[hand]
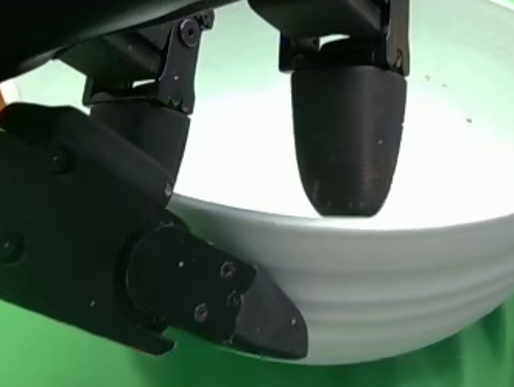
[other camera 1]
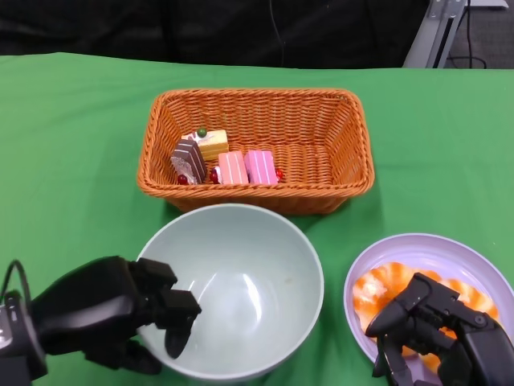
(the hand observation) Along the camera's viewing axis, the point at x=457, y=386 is 217 millimeters out.
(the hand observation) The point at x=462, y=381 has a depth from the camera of 219 millimeters.
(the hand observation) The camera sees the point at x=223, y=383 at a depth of 216 millimeters.
